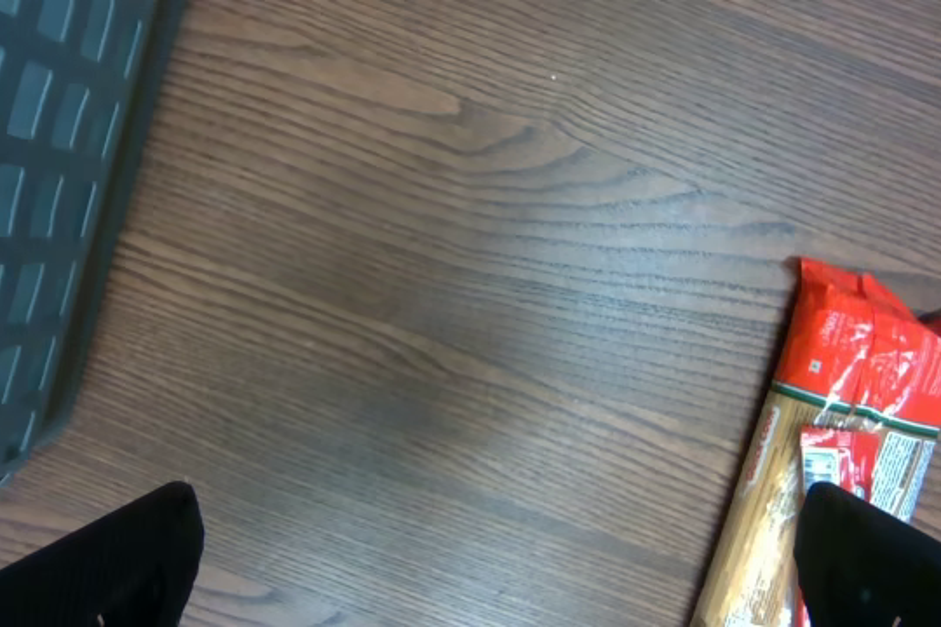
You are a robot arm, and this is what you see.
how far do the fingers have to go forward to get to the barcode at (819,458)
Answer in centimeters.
14.1 centimeters.

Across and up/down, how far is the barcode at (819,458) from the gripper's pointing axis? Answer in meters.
Move the gripper 0.158 meters right and 0.108 meters down.

